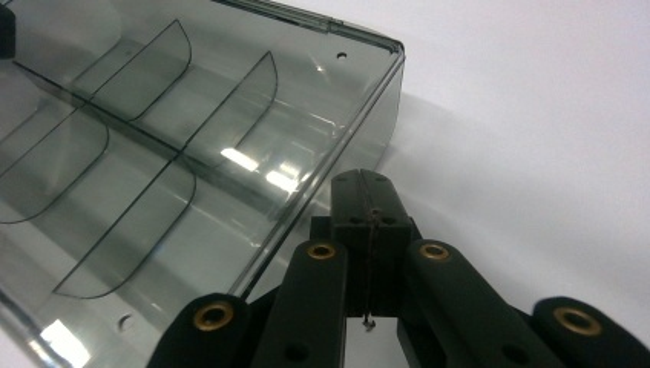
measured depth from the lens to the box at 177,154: 0.160 metres
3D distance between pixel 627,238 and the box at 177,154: 0.187 metres
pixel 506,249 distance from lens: 0.121 metres
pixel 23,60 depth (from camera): 0.215 metres
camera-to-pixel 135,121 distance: 0.173 metres
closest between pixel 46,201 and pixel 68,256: Pixel 68,256
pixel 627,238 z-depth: 0.118 metres
